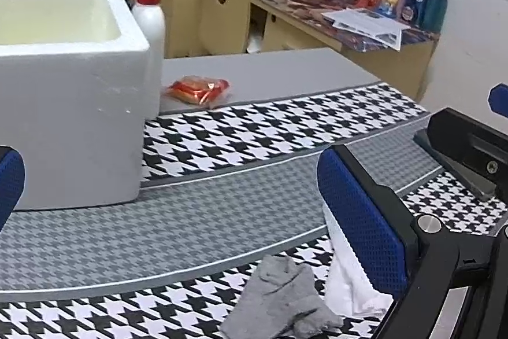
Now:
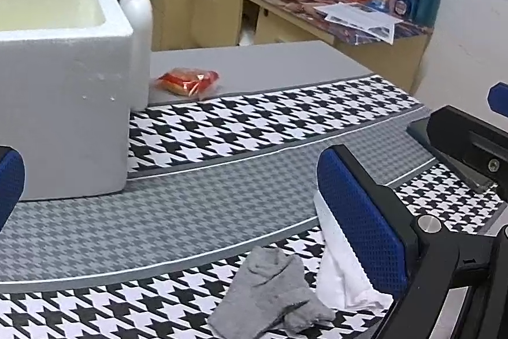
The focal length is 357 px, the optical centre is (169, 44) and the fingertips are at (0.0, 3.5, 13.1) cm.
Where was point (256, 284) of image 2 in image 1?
[267, 292]
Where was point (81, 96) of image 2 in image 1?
[95, 109]
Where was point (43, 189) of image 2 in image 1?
[55, 199]
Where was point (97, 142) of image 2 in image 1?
[108, 151]
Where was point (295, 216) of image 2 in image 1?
[304, 224]
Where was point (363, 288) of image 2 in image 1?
[370, 296]
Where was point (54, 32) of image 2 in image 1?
[71, 46]
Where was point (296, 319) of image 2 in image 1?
[306, 325]
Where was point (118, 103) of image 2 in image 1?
[133, 115]
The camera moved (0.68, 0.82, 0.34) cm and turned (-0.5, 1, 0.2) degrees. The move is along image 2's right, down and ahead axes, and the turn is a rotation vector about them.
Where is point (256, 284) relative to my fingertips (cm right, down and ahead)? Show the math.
Same point in image 1: (267, 292)
Lens distortion: too large to triangulate
Depth: about 20.9 cm
Right of the camera: about 6.3 cm
Down from the camera: about 17.3 cm
From the fingertips = (right, down, depth) - fingertips = (6.3, 17.3, 20.9) - (0.0, 3.5, 13.1) = (6.3, 13.8, 7.8) cm
Between the fingers? no
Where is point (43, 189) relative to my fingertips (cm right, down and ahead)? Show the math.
Same point in image 1: (55, 199)
Lens distortion: too large to triangulate
Depth: about 28.4 cm
Right of the camera: about -11.3 cm
Down from the camera: about 12.9 cm
From the fingertips = (right, down, depth) - fingertips = (-11.3, 12.9, 28.4) - (0.0, 3.5, 13.1) = (-11.3, 9.4, 15.3) cm
Between the fingers? no
